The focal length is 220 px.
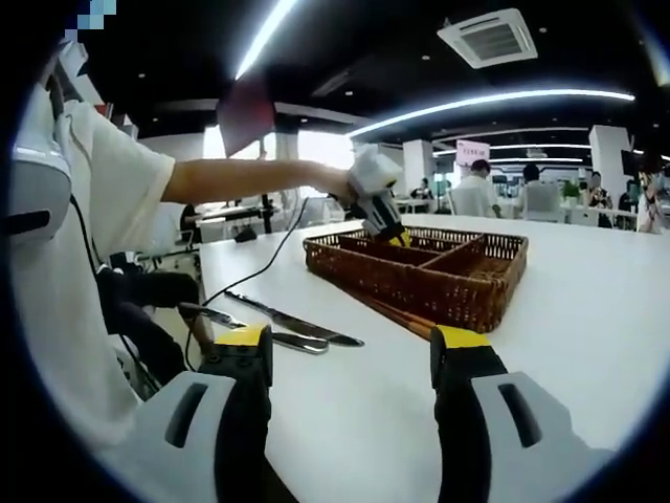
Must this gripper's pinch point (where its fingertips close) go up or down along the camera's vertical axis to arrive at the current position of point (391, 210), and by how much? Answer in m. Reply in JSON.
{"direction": "up", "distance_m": 0.097}

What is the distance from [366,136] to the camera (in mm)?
5283

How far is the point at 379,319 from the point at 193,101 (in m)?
4.239

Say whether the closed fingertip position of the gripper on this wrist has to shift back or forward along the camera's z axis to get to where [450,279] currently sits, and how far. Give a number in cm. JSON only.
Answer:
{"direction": "forward", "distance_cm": 5.9}

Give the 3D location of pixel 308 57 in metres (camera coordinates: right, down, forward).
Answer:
(-0.545, -2.451, 2.333)

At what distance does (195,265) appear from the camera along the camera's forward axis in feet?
8.823

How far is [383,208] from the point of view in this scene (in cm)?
38.8

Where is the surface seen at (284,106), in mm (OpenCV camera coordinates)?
(-1182, -2375, 3547)

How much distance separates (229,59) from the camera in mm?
2021

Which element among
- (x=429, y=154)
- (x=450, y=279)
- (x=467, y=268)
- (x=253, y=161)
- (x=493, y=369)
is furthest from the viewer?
(x=429, y=154)

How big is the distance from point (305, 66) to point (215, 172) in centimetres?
327.5

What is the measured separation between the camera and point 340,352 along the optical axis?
171 millimetres

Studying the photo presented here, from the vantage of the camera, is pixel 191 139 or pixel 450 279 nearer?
pixel 450 279

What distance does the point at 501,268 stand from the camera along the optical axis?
0.297 metres

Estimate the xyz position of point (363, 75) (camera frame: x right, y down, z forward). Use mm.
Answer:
(255, -2471, 2846)

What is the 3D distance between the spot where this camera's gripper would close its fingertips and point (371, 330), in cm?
8.6

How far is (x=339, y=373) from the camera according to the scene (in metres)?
0.144

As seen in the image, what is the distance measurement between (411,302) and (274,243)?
1.712 feet

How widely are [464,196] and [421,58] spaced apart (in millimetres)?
2038

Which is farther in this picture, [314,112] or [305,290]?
[314,112]

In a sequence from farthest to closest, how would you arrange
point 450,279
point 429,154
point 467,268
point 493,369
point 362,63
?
point 429,154 > point 362,63 > point 467,268 > point 450,279 > point 493,369

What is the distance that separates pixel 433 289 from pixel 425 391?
0.105 m

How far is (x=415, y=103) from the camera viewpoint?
356.5cm

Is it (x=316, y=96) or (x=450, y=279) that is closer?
(x=450, y=279)

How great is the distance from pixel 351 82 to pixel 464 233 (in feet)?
11.909

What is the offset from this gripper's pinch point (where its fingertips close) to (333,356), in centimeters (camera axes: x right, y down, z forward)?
(-2.3, 4.8, 3.8)

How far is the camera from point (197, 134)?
3.358m
